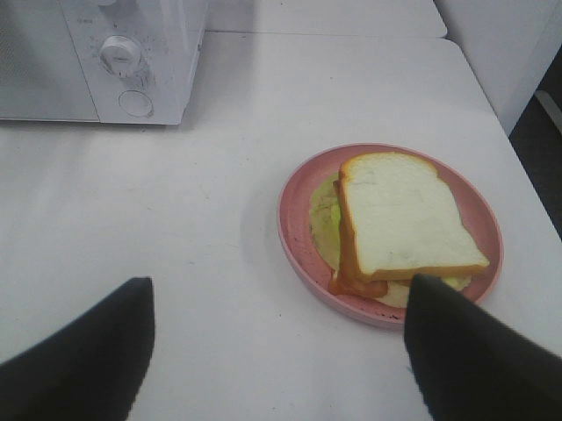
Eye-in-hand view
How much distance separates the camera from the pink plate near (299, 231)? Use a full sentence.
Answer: The range from the camera to the pink plate near (299, 231) is 16.7in.
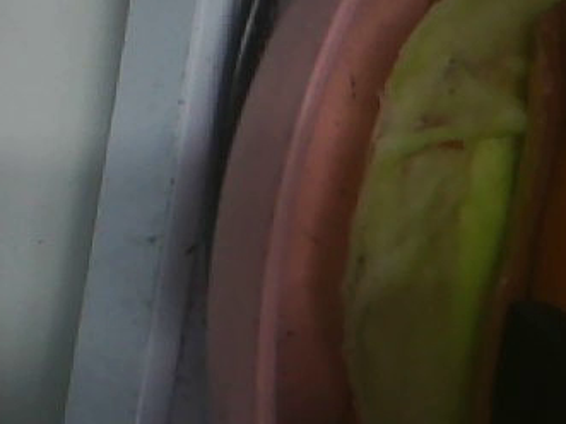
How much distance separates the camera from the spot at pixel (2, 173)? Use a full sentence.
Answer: The range from the camera to the spot at pixel (2, 173) is 7.6in.
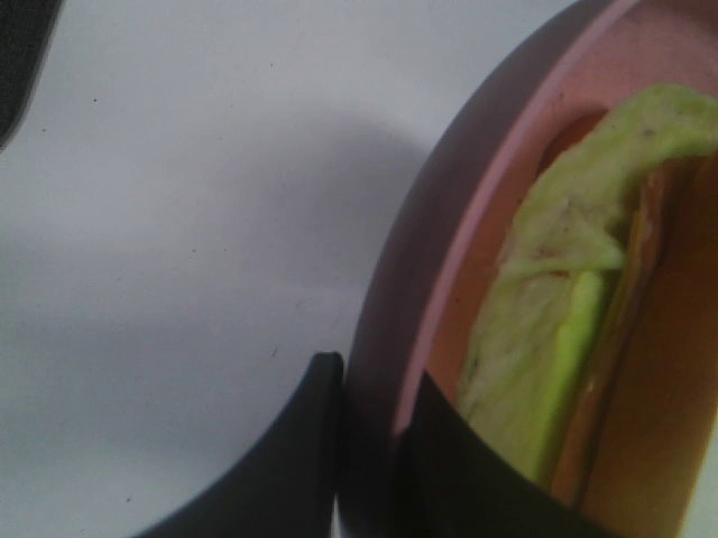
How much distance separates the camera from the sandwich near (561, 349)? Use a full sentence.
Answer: The range from the camera to the sandwich near (561, 349) is 5.0in.
